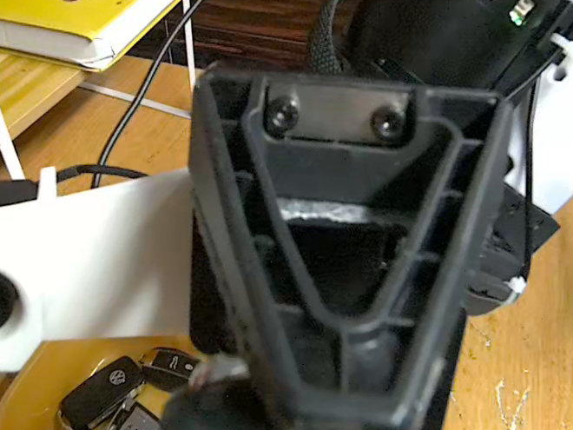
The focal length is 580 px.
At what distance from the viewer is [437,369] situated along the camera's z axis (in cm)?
8.6

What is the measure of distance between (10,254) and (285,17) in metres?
0.68

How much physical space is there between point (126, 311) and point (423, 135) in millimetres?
85

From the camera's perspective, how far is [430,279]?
0.308 feet

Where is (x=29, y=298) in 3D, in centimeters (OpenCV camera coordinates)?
(-6.2, 1.9, 13.6)

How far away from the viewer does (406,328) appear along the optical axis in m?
0.09

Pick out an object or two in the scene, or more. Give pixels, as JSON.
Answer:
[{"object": "storage box", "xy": [18, 417]}]

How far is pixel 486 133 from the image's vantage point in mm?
113

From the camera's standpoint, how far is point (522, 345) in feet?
1.69

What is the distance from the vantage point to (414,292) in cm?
9.3

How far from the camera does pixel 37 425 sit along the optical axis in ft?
1.38

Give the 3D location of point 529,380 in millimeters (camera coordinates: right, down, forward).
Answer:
(191, 122, 493)

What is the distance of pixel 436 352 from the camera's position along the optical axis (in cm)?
8.4

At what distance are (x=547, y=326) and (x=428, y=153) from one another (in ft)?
1.55
